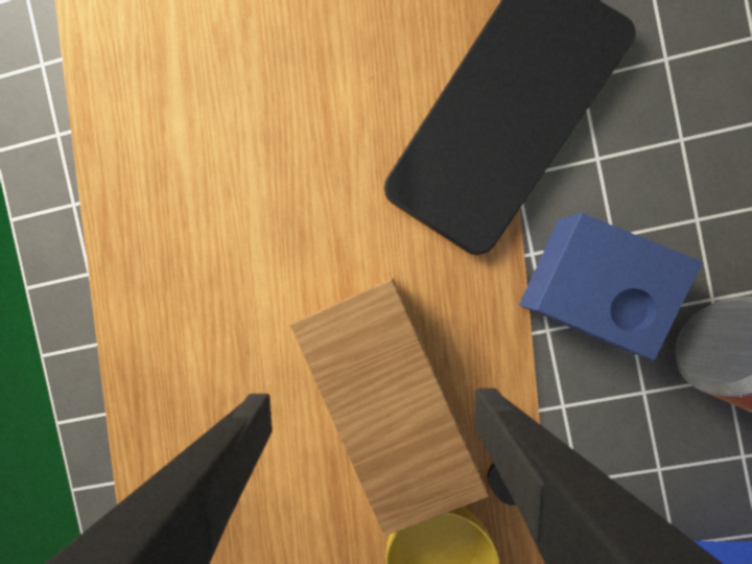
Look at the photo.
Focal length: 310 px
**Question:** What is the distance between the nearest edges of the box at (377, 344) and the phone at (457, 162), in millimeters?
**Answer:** 37 mm.

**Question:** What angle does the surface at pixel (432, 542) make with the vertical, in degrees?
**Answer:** 90°.

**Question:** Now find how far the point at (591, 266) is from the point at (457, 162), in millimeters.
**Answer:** 91 mm.

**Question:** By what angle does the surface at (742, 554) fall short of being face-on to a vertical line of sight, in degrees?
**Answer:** 90°.

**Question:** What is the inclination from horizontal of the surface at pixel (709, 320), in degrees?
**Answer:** 90°.

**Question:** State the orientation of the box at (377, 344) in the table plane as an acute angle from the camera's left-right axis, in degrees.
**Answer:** 66°.

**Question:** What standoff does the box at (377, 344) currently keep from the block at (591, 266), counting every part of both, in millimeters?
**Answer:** 62 mm.

